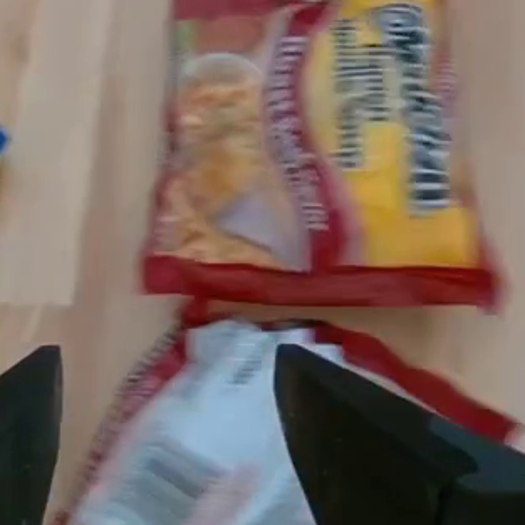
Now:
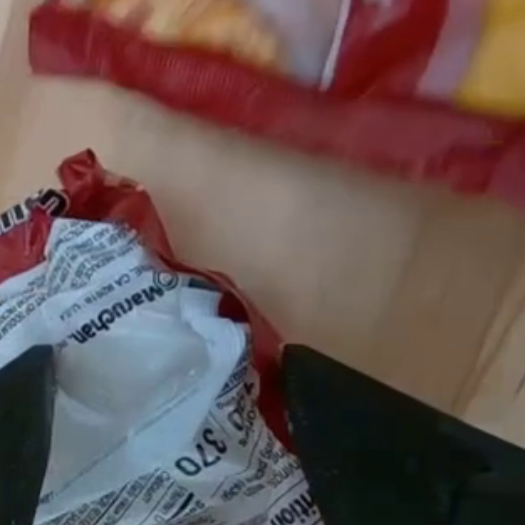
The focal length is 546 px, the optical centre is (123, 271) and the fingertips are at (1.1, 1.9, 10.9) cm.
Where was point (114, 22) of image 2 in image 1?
[184, 259]
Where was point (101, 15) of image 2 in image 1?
[175, 257]
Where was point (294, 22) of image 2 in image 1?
[279, 246]
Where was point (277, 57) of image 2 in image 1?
[276, 262]
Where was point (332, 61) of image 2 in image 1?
[305, 259]
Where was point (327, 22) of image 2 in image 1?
[297, 243]
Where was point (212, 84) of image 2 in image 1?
[244, 280]
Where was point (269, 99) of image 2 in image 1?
[274, 282]
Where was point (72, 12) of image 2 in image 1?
[160, 257]
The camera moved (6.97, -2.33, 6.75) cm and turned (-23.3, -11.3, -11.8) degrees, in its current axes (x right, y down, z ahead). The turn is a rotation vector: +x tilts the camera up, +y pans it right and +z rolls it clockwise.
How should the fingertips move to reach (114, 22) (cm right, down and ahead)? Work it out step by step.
Match in image 1: (184, 259)
Lens distortion: small
Without the rotation = (184, 259) rotated by (23.3, 11.3, 11.8) degrees = (336, 44)
Disparity in x = 336 - 114 = 222 px
Pixels from centre = 336 - 123 = 213 px
Depth = (focal length · move right - pixels from centre · move ahead) / disparity = (546 · 6.97 - 213 · 6.75) / 222 = (3805.62 - 1437.75) / 222 = 2367.87 / 222 = 10.7 cm
Right of the camera = (x - centre x) · depth / focal length = (114 - 123) · 10.7 / 546 = -0.2 cm
Down from the camera = (y - centre y) · depth / focal length = (22 - 271) · 10.7 / 546 = -4.9 cm
Offset = (right, down, depth) - fingertips = (-0.2, -4.9, 10.7) - (1.1, 1.9, 10.9) = (-1.3, -6.8, -0.2) cm
Would the fingertips close on that exact spot? no
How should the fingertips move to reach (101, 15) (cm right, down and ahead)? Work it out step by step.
Match in image 1: (175, 257)
Lens distortion: small
Without the rotation = (175, 257) rotated by (23.3, 11.3, 11.8) degrees = (326, 40)
Disparity in x = 326 - 101 = 225 px
Pixels from centre = 326 - 123 = 203 px
Depth = (focal length · move right - pixels from centre · move ahead) / disparity = (546 · 6.97 - 203 · 6.75) / 225 = (3805.62 - 1370.25) / 225 = 2435.37 / 225 = 10.8 cm
Right of the camera = (x - centre x) · depth / focal length = (101 - 123) · 10.8 / 546 = -0.4 cm
Down from the camera = (y - centre y) · depth / focal length = (15 - 271) · 10.8 / 546 = -5.1 cm
Offset = (right, down, depth) - fingertips = (-0.4, -5.1, 10.8) - (1.1, 1.9, 10.9) = (-1.5, -7.0, -0.1) cm
Would the fingertips close on that exact spot? no
